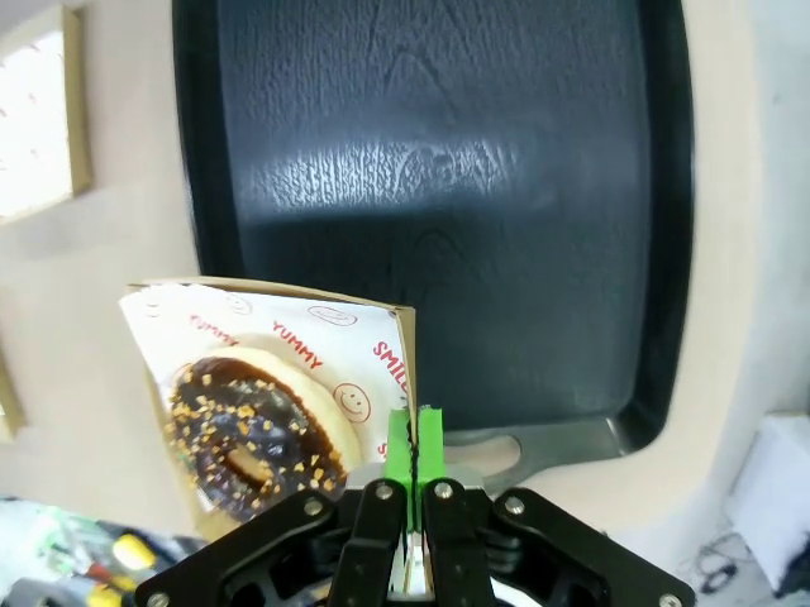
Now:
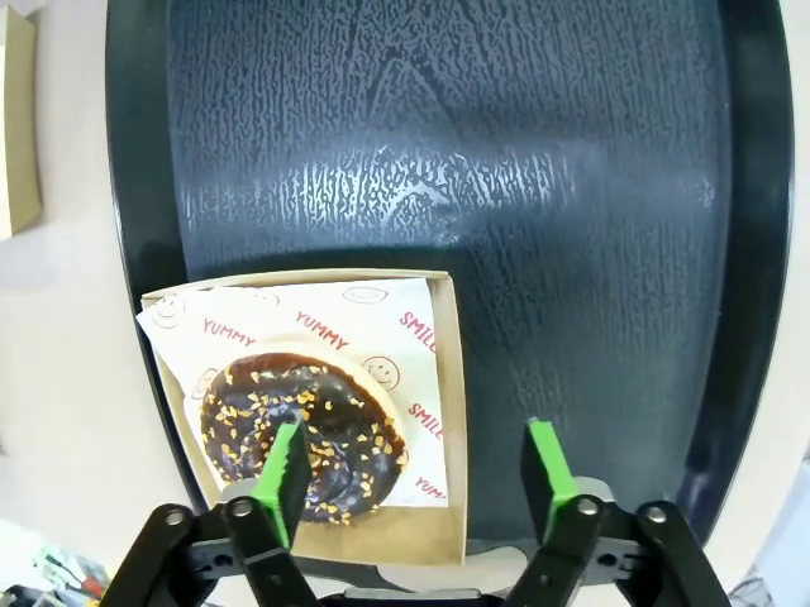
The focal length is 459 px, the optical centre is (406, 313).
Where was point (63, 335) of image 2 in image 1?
[108, 290]
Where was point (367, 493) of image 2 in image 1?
hidden
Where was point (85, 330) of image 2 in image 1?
[132, 282]
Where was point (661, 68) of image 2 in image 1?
[592, 55]
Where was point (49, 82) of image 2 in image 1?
[98, 69]
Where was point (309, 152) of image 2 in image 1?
[341, 121]
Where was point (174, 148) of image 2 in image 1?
[228, 120]
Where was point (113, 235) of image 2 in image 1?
[166, 195]
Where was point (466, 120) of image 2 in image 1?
[455, 97]
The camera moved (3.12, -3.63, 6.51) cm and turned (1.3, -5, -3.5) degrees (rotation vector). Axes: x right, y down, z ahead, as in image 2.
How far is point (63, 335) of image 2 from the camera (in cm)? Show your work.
In image 1: (108, 290)
Lens distortion: too large to triangulate
Estimated depth ~ 23.7 cm
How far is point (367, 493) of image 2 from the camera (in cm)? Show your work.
In image 1: hidden, so can't triangulate
Estimated depth ~ 19.3 cm
